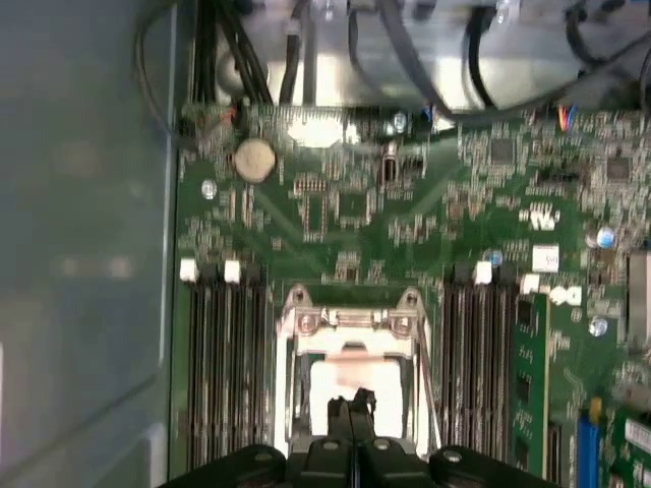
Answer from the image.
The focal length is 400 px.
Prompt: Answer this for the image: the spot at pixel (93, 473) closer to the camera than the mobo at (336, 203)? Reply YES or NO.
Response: YES

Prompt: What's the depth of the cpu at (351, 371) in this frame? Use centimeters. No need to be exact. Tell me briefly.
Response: It's about 19 centimetres away.

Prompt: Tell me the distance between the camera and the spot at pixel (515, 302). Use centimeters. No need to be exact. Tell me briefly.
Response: The spot at pixel (515, 302) sits about 19 centimetres away.

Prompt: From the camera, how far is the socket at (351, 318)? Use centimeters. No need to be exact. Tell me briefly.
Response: Close to 20 centimetres.

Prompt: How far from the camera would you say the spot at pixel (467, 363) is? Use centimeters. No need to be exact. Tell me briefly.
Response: The depth is 20 centimetres.

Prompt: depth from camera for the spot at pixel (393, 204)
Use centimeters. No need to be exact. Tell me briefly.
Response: Depth: 20 centimetres.

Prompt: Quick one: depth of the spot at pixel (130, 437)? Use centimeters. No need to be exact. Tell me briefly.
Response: That's 17 centimetres.

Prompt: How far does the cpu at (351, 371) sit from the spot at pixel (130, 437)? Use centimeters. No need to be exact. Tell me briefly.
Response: Somewhere around 10 centimetres.

